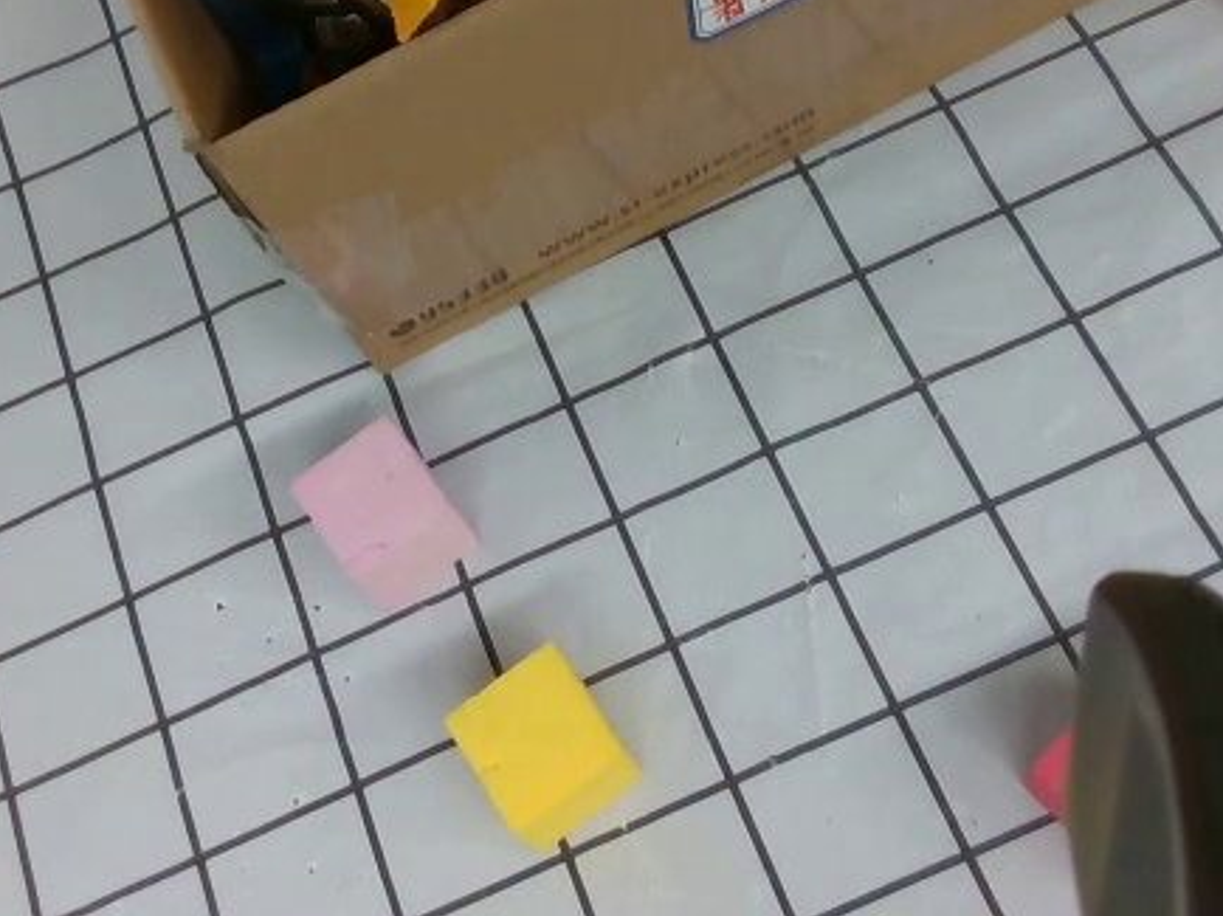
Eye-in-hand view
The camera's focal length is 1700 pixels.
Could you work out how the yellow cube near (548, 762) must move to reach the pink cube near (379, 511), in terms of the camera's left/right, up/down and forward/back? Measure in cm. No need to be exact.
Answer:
left: 5, then up: 6, then forward: 4
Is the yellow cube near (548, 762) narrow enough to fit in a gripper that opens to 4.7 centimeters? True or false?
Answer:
true
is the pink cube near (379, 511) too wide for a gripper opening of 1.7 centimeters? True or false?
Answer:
true
